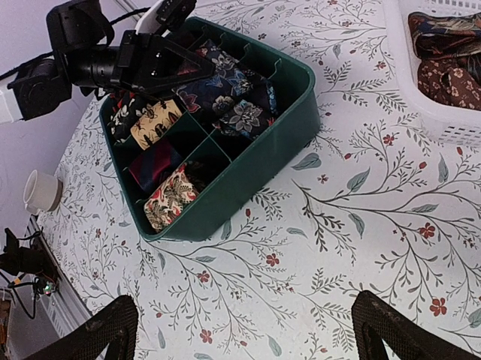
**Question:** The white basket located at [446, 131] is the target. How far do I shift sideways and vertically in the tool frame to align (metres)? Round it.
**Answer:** right by 0.18; up by 0.05

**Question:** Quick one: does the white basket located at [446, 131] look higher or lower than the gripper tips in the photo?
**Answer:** higher

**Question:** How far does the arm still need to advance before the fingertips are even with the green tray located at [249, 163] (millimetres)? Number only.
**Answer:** 157

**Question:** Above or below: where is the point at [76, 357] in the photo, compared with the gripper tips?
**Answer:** below

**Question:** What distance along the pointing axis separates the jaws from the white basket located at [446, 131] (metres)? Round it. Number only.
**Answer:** 0.11

